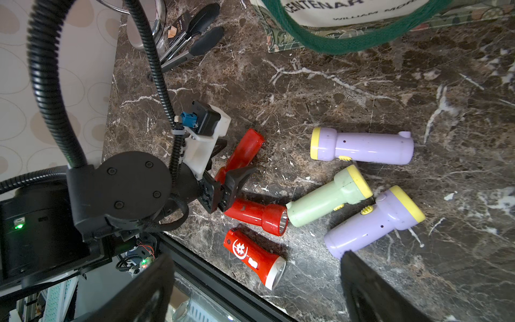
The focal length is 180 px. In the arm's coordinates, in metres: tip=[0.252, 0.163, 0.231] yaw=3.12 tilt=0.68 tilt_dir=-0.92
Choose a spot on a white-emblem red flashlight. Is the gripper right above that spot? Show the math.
White-emblem red flashlight: at (252, 258)
Going straight down, the gripper lands at: (315, 203)
Gap right in the picture ≈ -0.105 m
Gap up in the picture ≈ -0.094 m
Picture right, in the arm's axes = (cos(yaw), sin(yaw)) = (cos(3.12), sin(3.12)) = (-1.000, 0.022)
Picture up, in the arm's axes = (-sin(yaw), cos(yaw)) = (-0.022, -1.000)
Move = gap right * picture right + gap up * picture up = -0.105 * (-1.000, 0.022) + (-0.094) * (-0.022, -1.000) = (0.107, 0.092) m
Goal = tip + move = (0.252, 0.163) + (0.107, 0.092) = (0.359, 0.255) m
Distance to move = sqrt(0.107^2 + 0.092^2) = 0.141 m
Lined up (within 0.02 m)? 0.141 >= 0.02, so no
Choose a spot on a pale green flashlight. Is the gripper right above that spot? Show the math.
Pale green flashlight: at (326, 205)
Going straight down, the gripper lands at: (315, 203)
Gap right in the picture ≈ 0.015 m
Gap up in the picture ≈ -0.001 m
Picture right, in the arm's axes = (cos(yaw), sin(yaw)) = (cos(3.12), sin(3.12)) = (-1.000, 0.022)
Picture up, in the arm's axes = (-sin(yaw), cos(yaw)) = (-0.022, -1.000)
Move = gap right * picture right + gap up * picture up = 0.015 * (-1.000, 0.022) + (-0.001) * (-0.022, -1.000) = (-0.015, 0.001) m
Goal = tip + move = (0.252, 0.163) + (-0.015, 0.001) = (0.237, 0.164) m
Distance to move = sqrt((-0.015)^2 + 0.001^2) = 0.015 m
Lined up (within 0.02 m)? 0.015 < 0.02, so yes
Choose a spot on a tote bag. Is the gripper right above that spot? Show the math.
Tote bag: at (312, 19)
Going straight down, the gripper lands at: (315, 203)
Gap right in the picture ≈ 0.013 m
Gap up in the picture ≈ 0.188 m
Picture right, in the arm's axes = (cos(yaw), sin(yaw)) = (cos(3.12), sin(3.12)) = (-1.000, 0.022)
Picture up, in the arm's axes = (-sin(yaw), cos(yaw)) = (-0.022, -1.000)
Move = gap right * picture right + gap up * picture up = 0.013 * (-1.000, 0.022) + 0.188 * (-0.022, -1.000) = (-0.017, -0.188) m
Goal = tip + move = (0.252, 0.163) + (-0.017, -0.188) = (0.235, -0.025) m
Distance to move = sqrt((-0.017)^2 + (-0.188)^2) = 0.189 m
Lined up (within 0.02 m)? 0.189 >= 0.02, so no
